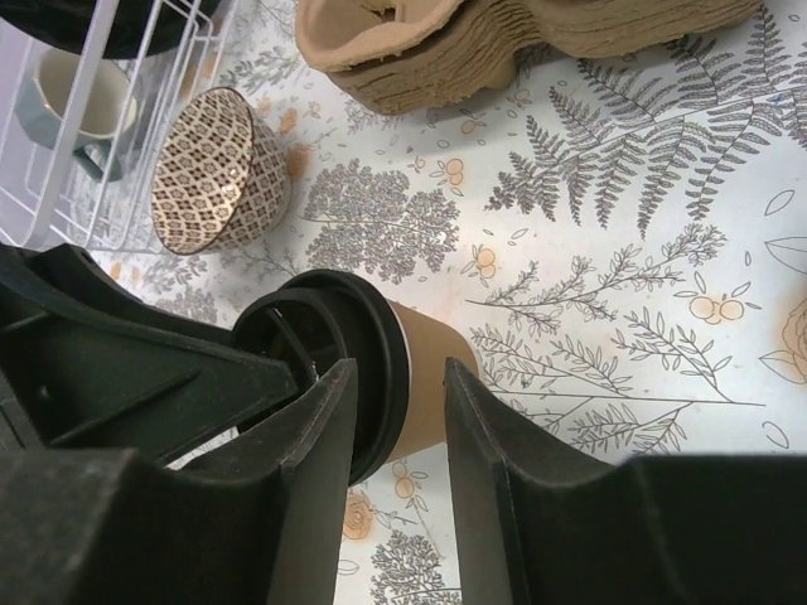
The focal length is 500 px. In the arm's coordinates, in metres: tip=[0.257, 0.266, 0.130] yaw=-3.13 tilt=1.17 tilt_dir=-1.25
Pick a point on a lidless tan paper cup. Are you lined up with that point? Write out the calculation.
Lidless tan paper cup: pixel (433, 340)
Spot straight below the gripper: (542, 385)
Offset right in the picture ≈ -0.024 m
Offset up in the picture ≈ 0.017 m
Picture right, in the arm's axes = (cos(yaw), sin(yaw)) = (cos(-3.13), sin(-3.13)) = (-1.000, -0.012)
Picture up, in the arm's axes = (-sin(yaw), cos(yaw)) = (0.012, -1.000)
Move = offset right * picture right + offset up * picture up = -0.024 * (-1.000, -0.012) + 0.017 * (0.012, -1.000) = (0.024, -0.017) m
Target = tip + move = (0.257, 0.266) + (0.024, -0.017) = (0.281, 0.249) m
Distance to move = sqrt(0.024^2 + (-0.017)^2) = 0.029 m
Lined up (within 0.02 m)? 0.029 >= 0.02, so no
